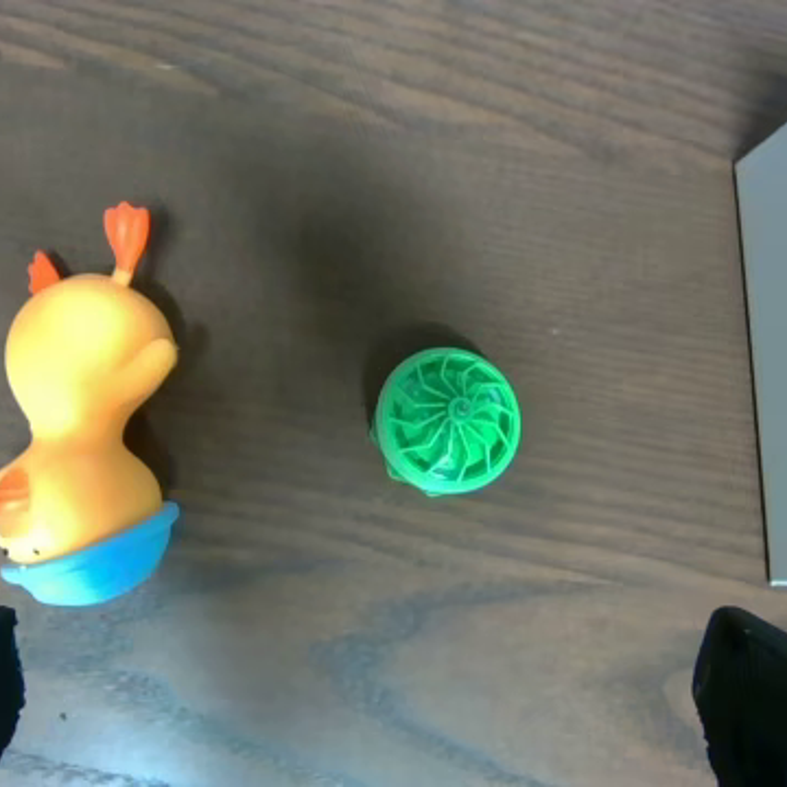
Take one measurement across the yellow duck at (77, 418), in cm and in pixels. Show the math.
Actual size ≈ 10.1 cm
Opposite edges: (77, 276), (77, 604)
Size in the image = 604 - 276 = 328 px
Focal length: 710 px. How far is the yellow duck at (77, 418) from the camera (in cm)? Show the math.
Distance from the camera = focal length * actual size / size in the image = 710 * 10.1 / 328 = 21.9 cm
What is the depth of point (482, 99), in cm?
30.9
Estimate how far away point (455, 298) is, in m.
0.286
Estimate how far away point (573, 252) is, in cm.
29.9
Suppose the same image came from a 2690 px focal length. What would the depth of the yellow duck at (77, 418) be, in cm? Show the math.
Distance from the camera = focal length * actual size / size in the image = 2690 * 10.1 / 328 = 82.8 cm
